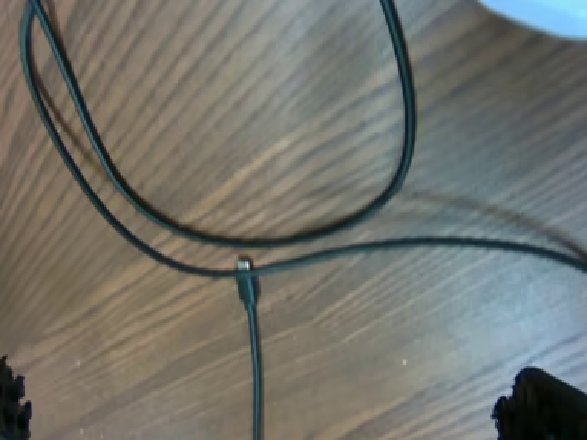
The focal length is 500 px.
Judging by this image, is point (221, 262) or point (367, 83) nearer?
point (367, 83)

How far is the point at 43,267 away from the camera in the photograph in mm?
331

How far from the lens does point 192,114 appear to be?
0.248 meters

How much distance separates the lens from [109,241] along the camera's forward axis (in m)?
0.303

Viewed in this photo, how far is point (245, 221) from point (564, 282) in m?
0.158

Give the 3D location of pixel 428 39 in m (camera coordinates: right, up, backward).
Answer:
(0.055, 0.074, -0.204)

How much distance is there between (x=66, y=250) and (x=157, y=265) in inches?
2.63

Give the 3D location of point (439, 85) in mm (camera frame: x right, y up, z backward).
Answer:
(61, 57, -211)

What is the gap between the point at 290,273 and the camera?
27.7 cm

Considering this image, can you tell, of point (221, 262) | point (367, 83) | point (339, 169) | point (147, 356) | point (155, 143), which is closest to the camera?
point (367, 83)

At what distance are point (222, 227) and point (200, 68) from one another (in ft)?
0.284

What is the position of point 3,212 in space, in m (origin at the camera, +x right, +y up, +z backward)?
(-0.191, 0.005, -0.317)

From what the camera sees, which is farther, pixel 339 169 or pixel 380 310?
pixel 380 310

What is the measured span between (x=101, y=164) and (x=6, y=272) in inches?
5.28

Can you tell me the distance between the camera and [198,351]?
325mm

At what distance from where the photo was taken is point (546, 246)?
23.1cm

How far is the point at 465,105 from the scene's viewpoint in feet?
0.697

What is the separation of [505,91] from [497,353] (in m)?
0.137

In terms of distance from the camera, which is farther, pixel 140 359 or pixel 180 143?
pixel 140 359

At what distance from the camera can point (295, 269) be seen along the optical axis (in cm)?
27.5

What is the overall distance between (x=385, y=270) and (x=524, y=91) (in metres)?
0.107

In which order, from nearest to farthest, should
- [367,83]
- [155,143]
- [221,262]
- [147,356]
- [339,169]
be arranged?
[367,83] → [339,169] → [155,143] → [221,262] → [147,356]

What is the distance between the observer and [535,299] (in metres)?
0.245
